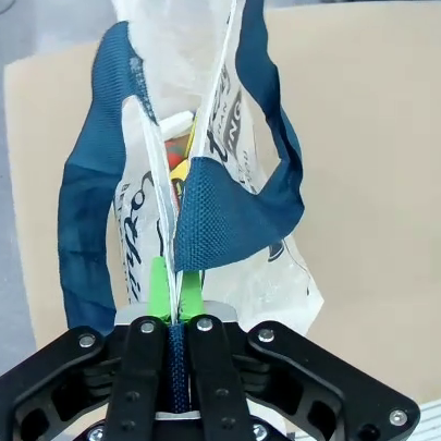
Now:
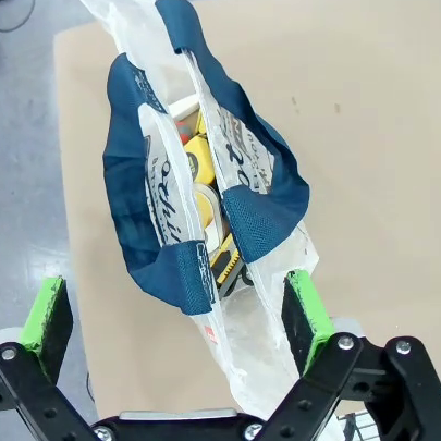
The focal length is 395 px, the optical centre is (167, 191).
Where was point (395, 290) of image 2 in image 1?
[322, 327]
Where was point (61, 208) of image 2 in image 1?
hidden
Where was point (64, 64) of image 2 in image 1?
[15, 96]
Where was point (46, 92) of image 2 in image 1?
hidden
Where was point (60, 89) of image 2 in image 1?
[11, 121]
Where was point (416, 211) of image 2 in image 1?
[350, 254]
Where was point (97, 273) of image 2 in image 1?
[47, 295]
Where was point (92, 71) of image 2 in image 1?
[39, 104]
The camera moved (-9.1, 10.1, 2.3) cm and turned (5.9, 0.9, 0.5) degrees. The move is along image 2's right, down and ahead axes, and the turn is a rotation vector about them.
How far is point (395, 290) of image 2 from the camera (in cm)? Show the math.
In image 1: (322, 327)
Lens distortion: too large to triangulate
Depth by eye ≈ 43.4 cm
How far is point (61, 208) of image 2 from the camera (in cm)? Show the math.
In image 1: hidden, so can't triangulate
Depth by eye ≈ 146.8 cm
